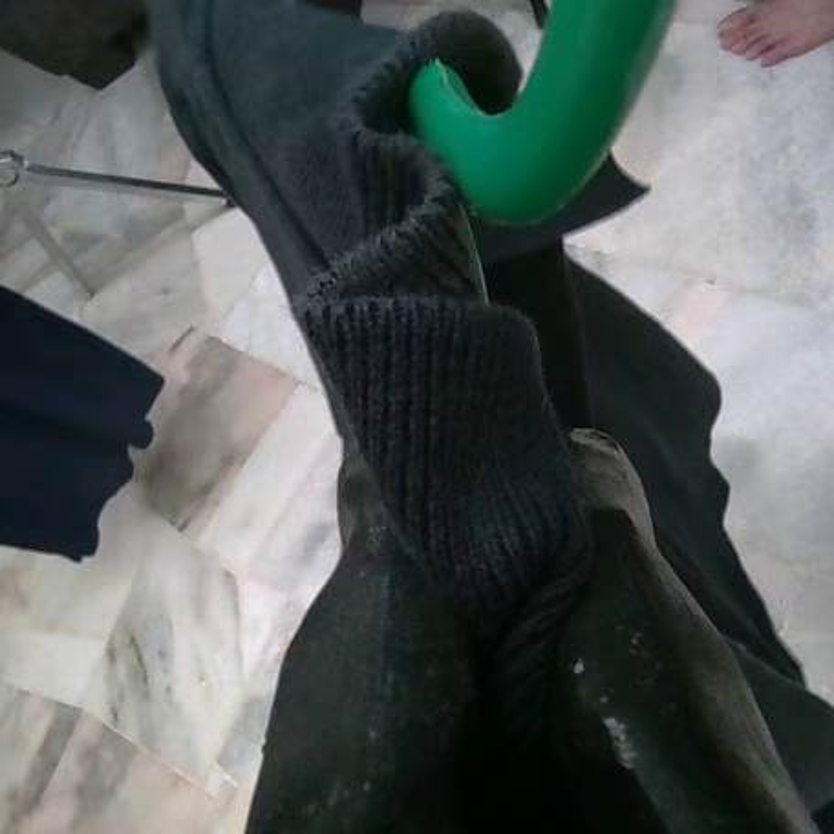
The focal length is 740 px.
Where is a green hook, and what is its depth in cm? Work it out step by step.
Position in the image: (520, 163)
Edges: (444, 162), (653, 60)
Span in pixels = sqrt((653 - 444)^2 + (162 - 60)^2) = 233 px
Actual span: about 1.9 cm
Distance from the camera = focal length * actual span / span in pixels = 740 * 1.9 / 233 = 6.0 cm
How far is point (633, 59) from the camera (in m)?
0.055
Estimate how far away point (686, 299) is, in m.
0.821
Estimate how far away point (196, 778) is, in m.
0.996
